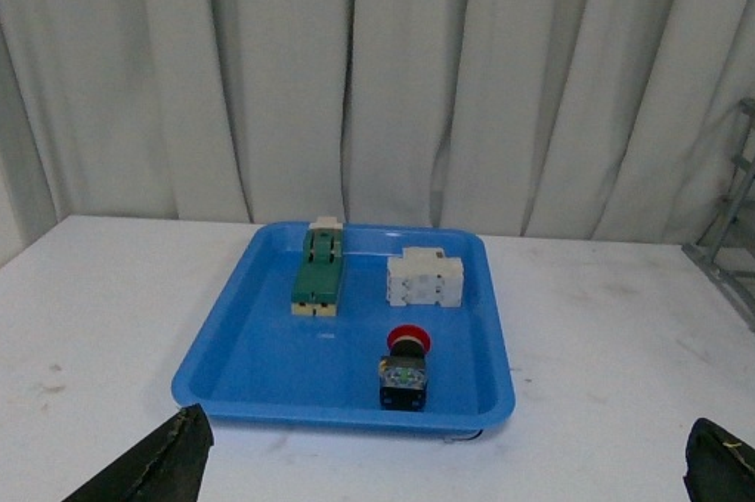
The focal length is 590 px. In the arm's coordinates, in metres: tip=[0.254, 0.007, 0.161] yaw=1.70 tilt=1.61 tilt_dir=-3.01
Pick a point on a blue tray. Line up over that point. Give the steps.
Blue tray: at (269, 365)
Going straight down, the gripper lands: below the image
Gap right in the image ~ -0.101 m
Gap up in the image ~ 0.351 m
Image right, in the arm's axes = (cos(yaw), sin(yaw)) = (cos(1.70), sin(1.70)) = (-0.129, 0.992)
Image up, in the arm's axes = (-sin(yaw), cos(yaw)) = (-0.992, -0.129)
Move = gap right * image right + gap up * image up = -0.101 * (-0.129, 0.992) + 0.351 * (-0.992, -0.129) = (-0.335, -0.145) m
Goal = tip + move = (0.254, 0.007) + (-0.335, -0.145) = (-0.081, -0.138) m
Distance to move = sqrt((-0.335)**2 + (-0.145)**2) = 0.365 m
Lined up before moving (within 0.02 m)? 0.365 >= 0.02, so no
